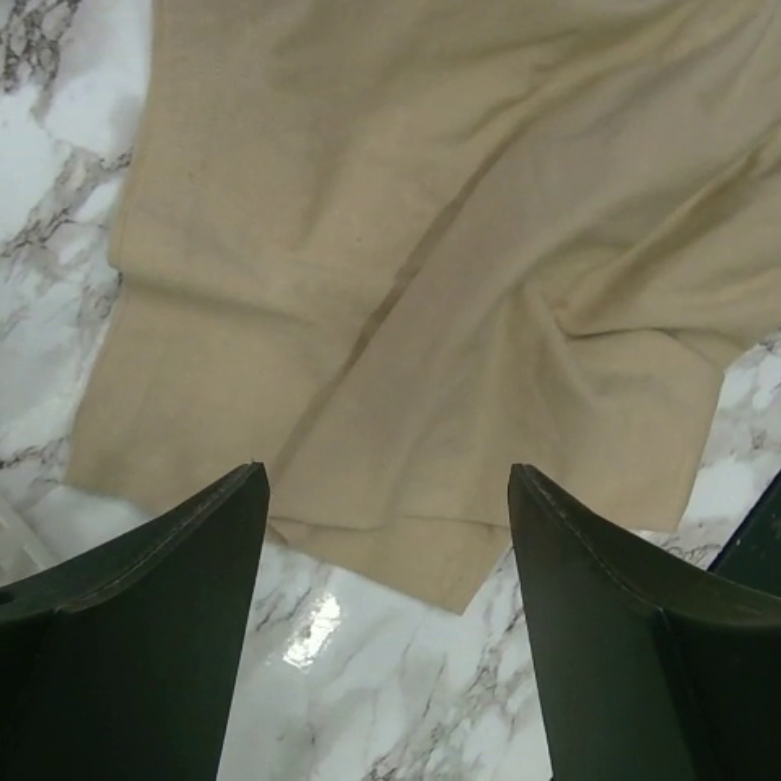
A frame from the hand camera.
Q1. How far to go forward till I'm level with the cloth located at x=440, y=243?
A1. approximately 13 cm

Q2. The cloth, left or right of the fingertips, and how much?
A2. right by 2 cm

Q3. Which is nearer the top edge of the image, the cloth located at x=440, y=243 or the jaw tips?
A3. the cloth located at x=440, y=243

